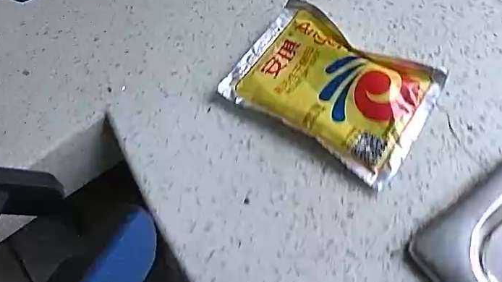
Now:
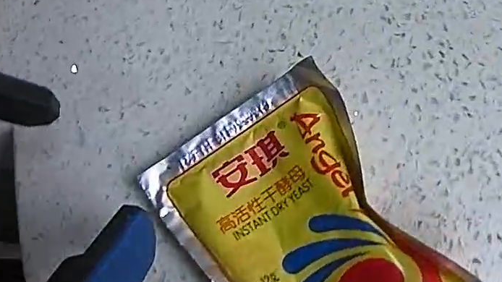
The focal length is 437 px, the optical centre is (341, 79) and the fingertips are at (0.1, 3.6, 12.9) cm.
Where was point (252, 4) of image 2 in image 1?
out of view
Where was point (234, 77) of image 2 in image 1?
[252, 28]
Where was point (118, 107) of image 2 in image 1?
[184, 68]
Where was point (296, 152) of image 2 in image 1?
[304, 41]
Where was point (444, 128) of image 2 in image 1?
[380, 13]
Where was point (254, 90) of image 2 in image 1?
[267, 26]
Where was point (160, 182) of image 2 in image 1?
[231, 86]
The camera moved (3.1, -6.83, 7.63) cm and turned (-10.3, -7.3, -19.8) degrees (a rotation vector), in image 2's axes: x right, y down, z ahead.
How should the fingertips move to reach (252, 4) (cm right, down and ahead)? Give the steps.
In image 1: out of view, so can't triangulate
Depth by eye ~ 13.4 cm
Right of the camera = (x - centre x) * depth / focal length = (252 - 341) * 13.4 / 437 = -2.7 cm
Down from the camera = (y - centre y) * depth / focal length = (4 - 79) * 13.4 / 437 = -2.3 cm
Offset = (right, down, depth) - fingertips = (-2.7, -2.3, 13.4) - (0.1, 3.6, 12.9) = (-2.8, -5.9, 0.5) cm
Would the fingertips close on that exact spot? no
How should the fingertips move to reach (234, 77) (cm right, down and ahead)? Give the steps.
In image 1: (252, 28)
Lens distortion: small
Corrected for the turn = (252, 28) rotated by (10.3, 7.3, 19.8) degrees = (342, -70)
Parallax in y = -70 - 77 = -147 px
Pixels from centre = -70 - 79 = -149 px
Depth = (focal length * move down - pixels from centre * move ahead) / parallax = (437 * (-6.83) - (-149) * 7.63) / (-147) = (-2984.71 - (-1136.87)) / (-147) = -1847.84 / (-147) = 12.6 cm
Right of the camera = (x - centre x) * depth / focal length = (234 - 341) * 12.6 / 437 = -3.1 cm
Down from the camera = (y - centre y) * depth / focal length = (77 - 79) * 12.6 / 437 = -0.1 cm
Offset = (right, down, depth) - fingertips = (-3.1, -0.1, 12.6) - (0.1, 3.6, 12.9) = (-3.2, -3.7, -0.3) cm
Would the fingertips close on that exact spot? no
